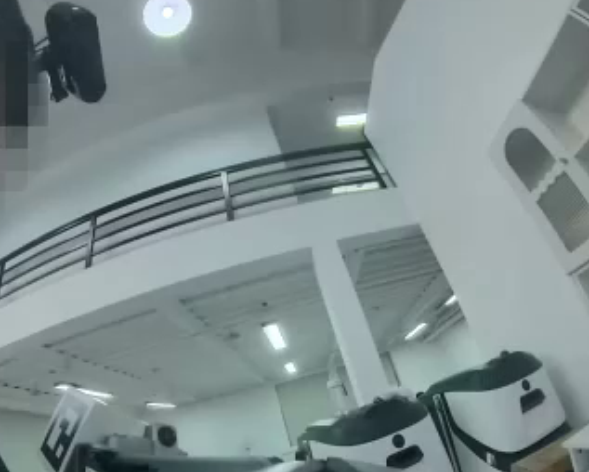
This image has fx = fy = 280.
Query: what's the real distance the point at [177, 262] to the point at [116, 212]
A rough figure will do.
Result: 4 feet
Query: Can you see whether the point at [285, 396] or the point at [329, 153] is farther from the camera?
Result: the point at [285, 396]
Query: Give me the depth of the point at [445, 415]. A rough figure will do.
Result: 3 feet
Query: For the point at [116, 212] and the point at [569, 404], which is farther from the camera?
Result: the point at [116, 212]
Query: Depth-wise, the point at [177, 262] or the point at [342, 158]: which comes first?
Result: the point at [177, 262]
